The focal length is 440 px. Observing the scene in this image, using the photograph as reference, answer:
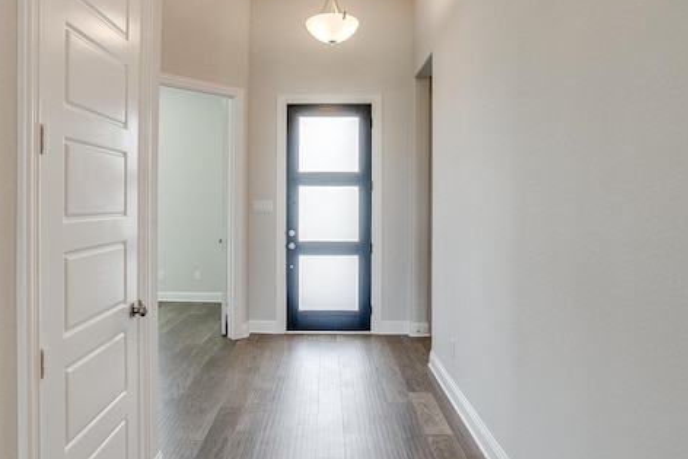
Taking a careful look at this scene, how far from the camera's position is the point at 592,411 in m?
1.40

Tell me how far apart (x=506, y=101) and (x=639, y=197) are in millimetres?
999

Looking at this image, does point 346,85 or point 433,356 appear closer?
point 433,356

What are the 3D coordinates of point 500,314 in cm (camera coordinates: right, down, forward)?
(74, 39, 214)

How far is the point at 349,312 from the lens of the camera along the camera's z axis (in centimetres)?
442

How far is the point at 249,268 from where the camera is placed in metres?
4.29

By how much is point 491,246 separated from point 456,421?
3.77 ft

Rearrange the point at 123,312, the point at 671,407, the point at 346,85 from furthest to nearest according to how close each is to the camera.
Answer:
1. the point at 346,85
2. the point at 123,312
3. the point at 671,407

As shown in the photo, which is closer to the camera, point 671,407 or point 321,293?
point 671,407

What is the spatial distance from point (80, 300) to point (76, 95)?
672mm

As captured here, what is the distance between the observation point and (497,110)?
213cm

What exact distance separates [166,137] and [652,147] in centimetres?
559

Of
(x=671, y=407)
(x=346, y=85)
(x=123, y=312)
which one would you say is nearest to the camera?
(x=671, y=407)

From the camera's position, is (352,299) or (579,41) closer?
(579,41)

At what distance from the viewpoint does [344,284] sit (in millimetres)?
4424

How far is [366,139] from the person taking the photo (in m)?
4.28

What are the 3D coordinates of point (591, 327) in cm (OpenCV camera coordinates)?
(76, 30, 140)

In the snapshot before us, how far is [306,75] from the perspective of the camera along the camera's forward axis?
165 inches

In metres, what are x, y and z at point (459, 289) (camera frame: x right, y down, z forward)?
(0.72, 0.36, 2.78)

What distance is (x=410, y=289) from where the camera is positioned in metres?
4.36

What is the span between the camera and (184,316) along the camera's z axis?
5.03 meters

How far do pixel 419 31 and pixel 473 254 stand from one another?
241cm

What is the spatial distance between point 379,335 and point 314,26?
9.33 feet
